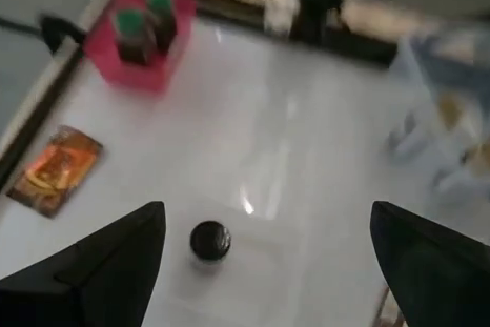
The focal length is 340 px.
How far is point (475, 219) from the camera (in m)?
0.537
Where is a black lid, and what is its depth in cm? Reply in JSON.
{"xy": [210, 234], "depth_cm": 36.5}
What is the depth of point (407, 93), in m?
0.644
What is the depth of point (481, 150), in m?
0.465
